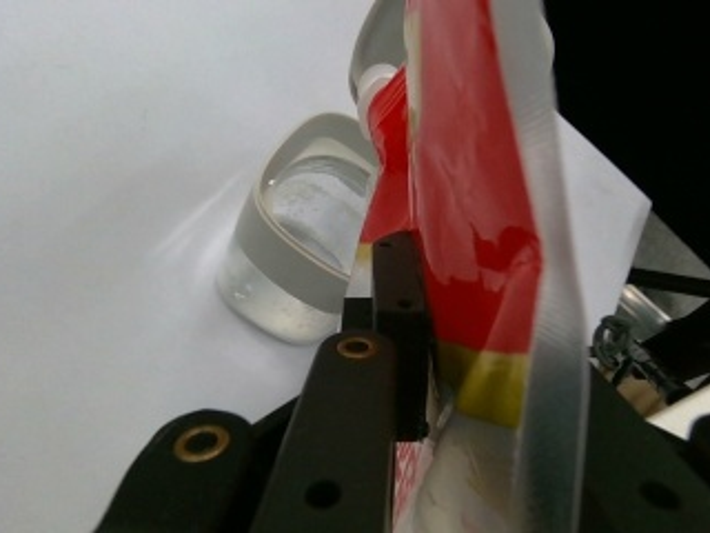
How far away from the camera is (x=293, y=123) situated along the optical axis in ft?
1.099

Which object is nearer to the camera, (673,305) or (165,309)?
(165,309)

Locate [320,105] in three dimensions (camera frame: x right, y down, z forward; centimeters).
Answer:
(-2.5, -11.7, 34.9)

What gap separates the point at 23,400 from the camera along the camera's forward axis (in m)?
0.219

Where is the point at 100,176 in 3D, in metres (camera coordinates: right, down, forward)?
(-0.141, -0.050, 0.271)

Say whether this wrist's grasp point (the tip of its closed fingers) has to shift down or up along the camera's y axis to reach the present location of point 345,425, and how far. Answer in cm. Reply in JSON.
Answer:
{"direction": "down", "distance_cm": 1.8}

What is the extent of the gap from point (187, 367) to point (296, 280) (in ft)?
0.300

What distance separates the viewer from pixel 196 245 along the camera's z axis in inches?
10.87

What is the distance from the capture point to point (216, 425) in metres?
0.062

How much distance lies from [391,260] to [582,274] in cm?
33.8

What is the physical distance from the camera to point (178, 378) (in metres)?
0.246

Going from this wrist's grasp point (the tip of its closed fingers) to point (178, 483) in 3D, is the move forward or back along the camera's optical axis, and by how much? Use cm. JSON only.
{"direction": "back", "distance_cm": 5.7}

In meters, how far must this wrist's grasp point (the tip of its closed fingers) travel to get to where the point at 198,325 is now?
0.180

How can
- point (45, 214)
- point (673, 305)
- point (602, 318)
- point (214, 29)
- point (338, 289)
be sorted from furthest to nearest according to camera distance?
1. point (673, 305)
2. point (602, 318)
3. point (214, 29)
4. point (45, 214)
5. point (338, 289)

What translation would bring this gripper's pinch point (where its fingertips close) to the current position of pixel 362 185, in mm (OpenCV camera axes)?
(-9, -43, 132)

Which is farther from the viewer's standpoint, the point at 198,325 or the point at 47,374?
the point at 198,325

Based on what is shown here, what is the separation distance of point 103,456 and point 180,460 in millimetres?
201

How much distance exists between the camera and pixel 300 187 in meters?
0.257

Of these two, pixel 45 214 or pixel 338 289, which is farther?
pixel 45 214

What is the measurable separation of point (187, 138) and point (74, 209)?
0.078m

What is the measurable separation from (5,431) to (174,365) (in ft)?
0.239

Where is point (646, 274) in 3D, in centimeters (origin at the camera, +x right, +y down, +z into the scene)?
(79.7, 2.1, 128.2)

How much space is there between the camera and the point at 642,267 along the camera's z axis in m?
1.399

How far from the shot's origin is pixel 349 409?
0.062m

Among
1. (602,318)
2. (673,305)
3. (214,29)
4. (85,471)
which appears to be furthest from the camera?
(673,305)

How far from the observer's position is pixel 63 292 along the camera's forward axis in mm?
242

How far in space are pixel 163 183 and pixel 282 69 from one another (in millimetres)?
128
